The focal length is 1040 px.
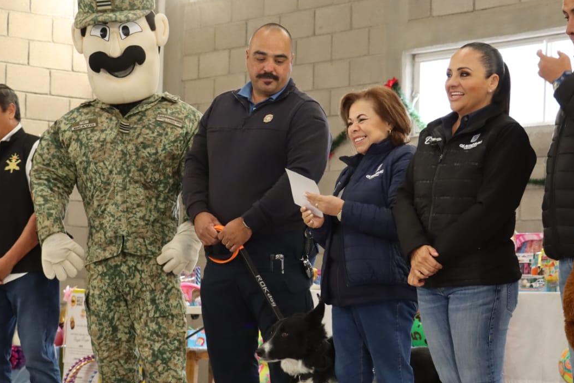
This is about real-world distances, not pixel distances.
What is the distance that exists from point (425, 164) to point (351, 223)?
1.08ft

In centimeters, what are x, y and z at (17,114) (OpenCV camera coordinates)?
(-117, -33, 450)

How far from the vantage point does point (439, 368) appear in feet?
9.95

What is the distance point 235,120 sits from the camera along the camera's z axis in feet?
12.3

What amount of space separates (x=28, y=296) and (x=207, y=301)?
875 millimetres

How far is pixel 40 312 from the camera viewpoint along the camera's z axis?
4143 millimetres

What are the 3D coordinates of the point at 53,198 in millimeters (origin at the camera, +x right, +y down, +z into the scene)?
(-905, 26, 3999)

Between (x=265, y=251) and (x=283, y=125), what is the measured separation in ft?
1.47

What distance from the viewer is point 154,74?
4.08 metres

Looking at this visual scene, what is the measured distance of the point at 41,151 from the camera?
404 centimetres

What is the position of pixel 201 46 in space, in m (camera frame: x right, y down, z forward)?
(-0.73, -1.23, 8.86)

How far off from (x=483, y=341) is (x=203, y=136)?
1.37 m

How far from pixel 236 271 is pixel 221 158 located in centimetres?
41

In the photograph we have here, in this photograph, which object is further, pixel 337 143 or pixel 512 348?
pixel 337 143

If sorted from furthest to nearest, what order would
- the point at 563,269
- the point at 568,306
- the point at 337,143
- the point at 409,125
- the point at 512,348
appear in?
the point at 337,143
the point at 512,348
the point at 409,125
the point at 563,269
the point at 568,306

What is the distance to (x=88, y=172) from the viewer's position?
3936 millimetres

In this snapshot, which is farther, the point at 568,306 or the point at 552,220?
the point at 552,220

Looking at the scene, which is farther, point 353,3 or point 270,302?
point 353,3

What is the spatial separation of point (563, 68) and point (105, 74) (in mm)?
1815

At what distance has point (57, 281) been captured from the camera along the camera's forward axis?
429 centimetres

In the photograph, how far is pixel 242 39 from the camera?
28.2 feet

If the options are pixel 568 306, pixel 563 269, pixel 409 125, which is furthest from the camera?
pixel 409 125

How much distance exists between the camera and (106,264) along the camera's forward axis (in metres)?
3.82
